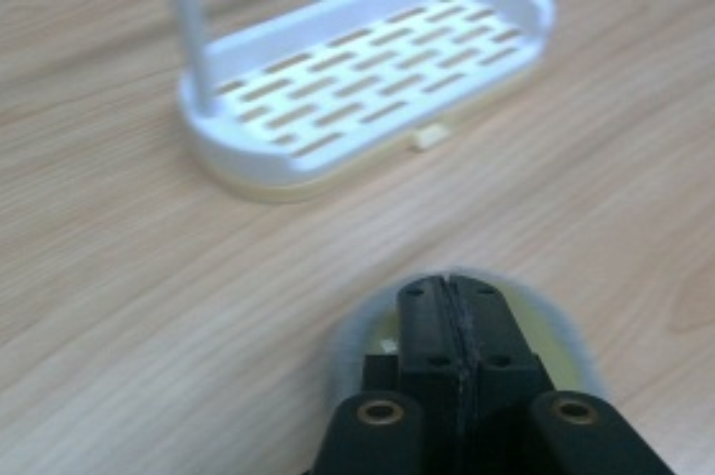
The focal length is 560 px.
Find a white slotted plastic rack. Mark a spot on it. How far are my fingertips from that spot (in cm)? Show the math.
Where the fingertips would meet: at (440, 343), depth ≈ 11.4 cm
White slotted plastic rack: at (346, 82), depth ≈ 22.8 cm
Ahead = object depth − fingertip depth = 22.8 − 11.4 = 11.4 cm
Right of the fingertips ≈ -2.9 cm
Down from the fingertips ≈ -10.0 cm
Total distance = √(ahead² + right² + down²) = √(11.4² + (-2.9)² + (-10.0)²) = 15.4 cm
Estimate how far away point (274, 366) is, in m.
0.182
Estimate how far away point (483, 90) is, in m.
0.236
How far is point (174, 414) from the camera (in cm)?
17.2
